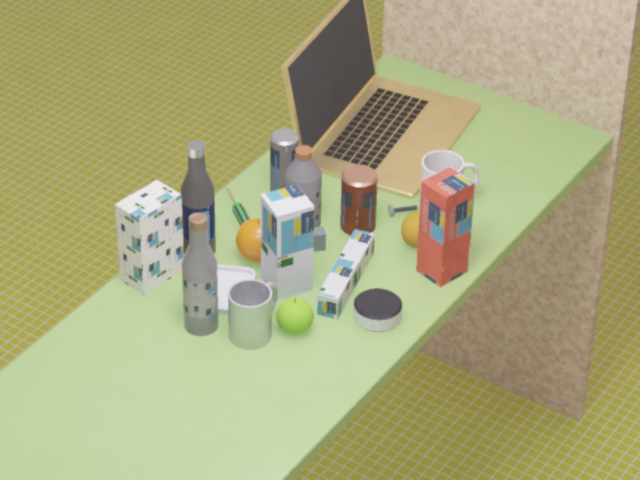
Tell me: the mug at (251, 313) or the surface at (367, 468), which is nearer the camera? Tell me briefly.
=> The mug at (251, 313) is closer.
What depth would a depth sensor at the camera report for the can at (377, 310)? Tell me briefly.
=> About 3.18m from the camera.
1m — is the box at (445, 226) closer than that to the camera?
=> No
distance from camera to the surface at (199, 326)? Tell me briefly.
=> The depth is 3.16m.
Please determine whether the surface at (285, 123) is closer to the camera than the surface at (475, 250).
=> No
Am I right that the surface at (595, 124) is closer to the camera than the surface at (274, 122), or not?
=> Yes
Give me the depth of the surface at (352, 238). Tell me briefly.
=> Its depth is about 3.32m.
